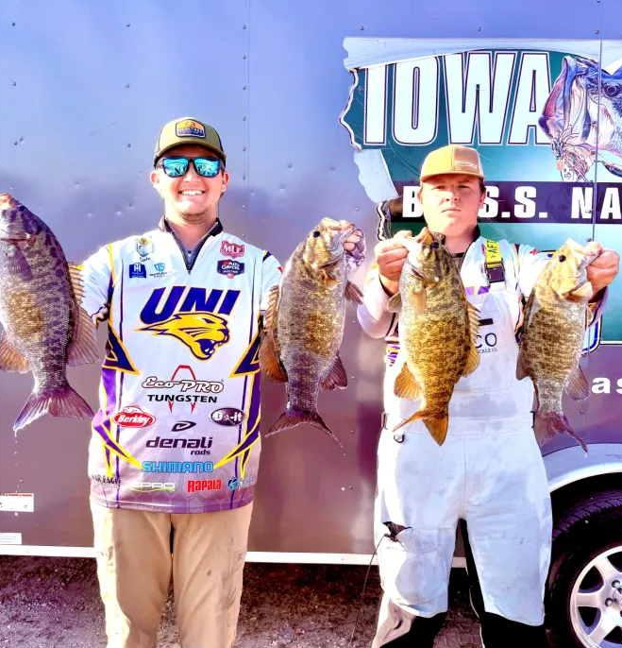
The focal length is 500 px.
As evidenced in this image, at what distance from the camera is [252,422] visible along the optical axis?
7.83 ft

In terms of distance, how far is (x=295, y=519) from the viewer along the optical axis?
296 cm

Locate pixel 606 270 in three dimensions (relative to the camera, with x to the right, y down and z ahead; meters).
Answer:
(1.19, -0.22, 2.02)

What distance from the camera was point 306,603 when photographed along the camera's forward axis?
3494 mm

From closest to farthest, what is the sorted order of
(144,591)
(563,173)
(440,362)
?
(440,362)
(144,591)
(563,173)

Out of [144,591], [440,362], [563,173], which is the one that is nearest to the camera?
[440,362]

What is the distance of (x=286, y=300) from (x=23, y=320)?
1048mm

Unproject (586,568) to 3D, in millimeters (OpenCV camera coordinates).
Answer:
(1583, 1402, 2870)

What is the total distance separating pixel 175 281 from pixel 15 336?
68 cm

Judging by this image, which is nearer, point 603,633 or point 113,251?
point 113,251

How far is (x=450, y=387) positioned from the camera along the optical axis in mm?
2011

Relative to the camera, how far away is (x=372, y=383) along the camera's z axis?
9.56 ft

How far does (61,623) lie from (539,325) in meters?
3.46

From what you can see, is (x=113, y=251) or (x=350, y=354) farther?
(x=350, y=354)

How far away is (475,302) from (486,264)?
19cm

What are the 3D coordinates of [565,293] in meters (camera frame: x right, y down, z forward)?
(1.01, -0.12, 1.98)

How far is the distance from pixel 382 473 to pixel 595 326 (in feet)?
4.93

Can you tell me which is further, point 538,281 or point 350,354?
point 350,354

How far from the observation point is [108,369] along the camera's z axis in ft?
7.64

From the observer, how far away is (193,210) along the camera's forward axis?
7.60 ft

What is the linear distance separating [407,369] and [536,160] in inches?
59.0

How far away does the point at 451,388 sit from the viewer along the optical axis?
202 centimetres

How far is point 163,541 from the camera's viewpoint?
2317 mm
